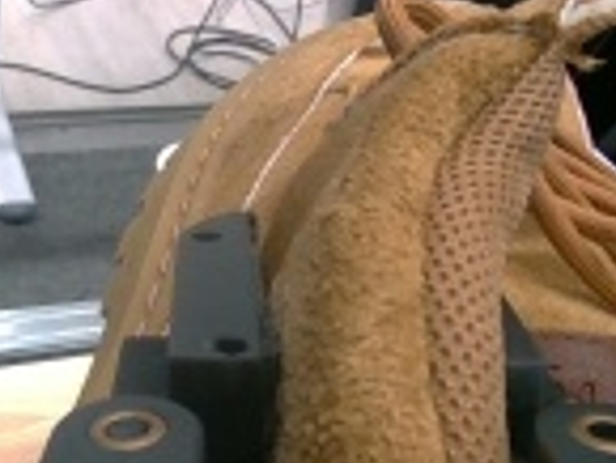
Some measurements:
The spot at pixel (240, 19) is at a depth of 233 cm.
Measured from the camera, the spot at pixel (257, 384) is 8 cm away.
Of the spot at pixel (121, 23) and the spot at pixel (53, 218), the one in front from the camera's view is the spot at pixel (53, 218).
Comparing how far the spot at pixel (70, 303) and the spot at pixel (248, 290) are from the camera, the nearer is the spot at pixel (248, 290).
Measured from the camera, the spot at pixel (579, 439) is 8 cm away.
